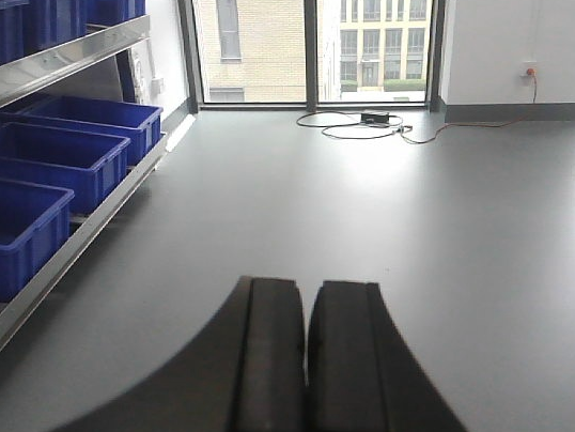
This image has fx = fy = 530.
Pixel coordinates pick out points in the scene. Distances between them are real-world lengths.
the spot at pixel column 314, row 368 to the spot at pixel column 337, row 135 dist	9.7 ft
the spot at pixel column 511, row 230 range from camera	6.5 ft
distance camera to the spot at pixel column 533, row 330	4.9 ft
